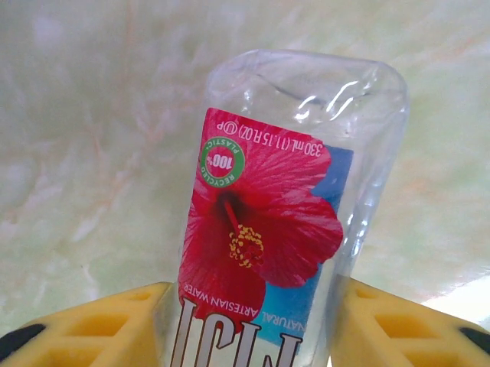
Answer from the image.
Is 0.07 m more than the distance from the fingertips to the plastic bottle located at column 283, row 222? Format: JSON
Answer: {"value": true}
